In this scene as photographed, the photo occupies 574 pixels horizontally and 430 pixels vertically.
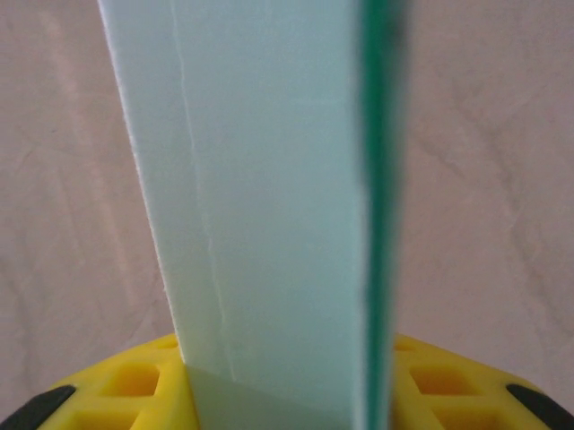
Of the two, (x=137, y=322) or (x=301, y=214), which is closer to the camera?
(x=301, y=214)

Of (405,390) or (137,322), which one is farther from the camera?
(137,322)

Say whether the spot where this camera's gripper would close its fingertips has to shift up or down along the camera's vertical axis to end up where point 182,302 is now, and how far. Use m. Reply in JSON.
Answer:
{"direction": "up", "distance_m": 0.021}

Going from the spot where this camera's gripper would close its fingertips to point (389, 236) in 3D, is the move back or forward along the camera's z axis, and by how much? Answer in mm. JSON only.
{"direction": "forward", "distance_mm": 134}

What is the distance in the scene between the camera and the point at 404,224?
22.5cm

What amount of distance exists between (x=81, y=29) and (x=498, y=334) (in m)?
0.325

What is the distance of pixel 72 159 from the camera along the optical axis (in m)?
0.207

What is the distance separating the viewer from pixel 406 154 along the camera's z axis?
220 mm

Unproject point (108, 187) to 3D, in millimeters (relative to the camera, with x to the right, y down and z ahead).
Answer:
(-104, -17, 210)

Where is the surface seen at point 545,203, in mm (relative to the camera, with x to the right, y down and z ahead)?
(173, -8, 230)

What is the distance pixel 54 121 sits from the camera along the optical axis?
0.204 m

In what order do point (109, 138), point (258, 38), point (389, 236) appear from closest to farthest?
1. point (258, 38)
2. point (109, 138)
3. point (389, 236)

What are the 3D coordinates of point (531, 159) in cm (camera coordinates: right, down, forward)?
(16.0, -3.6, 22.5)

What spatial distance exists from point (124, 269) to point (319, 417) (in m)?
0.187

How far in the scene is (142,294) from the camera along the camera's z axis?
0.722 ft

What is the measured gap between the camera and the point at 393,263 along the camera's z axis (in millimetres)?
229

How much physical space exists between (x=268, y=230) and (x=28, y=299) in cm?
23.2

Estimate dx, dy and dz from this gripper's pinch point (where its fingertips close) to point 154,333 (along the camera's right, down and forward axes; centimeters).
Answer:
(-8.3, 4.0, 13.1)

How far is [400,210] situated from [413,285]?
0.166 ft

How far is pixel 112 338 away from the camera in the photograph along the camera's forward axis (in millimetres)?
223

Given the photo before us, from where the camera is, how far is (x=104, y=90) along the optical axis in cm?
20.3

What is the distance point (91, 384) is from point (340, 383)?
0.046 m

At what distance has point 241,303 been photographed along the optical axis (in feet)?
0.183

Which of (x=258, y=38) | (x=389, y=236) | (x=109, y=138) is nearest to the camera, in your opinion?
(x=258, y=38)

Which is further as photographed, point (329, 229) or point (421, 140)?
point (421, 140)

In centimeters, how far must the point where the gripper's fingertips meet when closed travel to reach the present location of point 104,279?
16.8

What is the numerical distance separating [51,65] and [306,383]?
8.90 inches
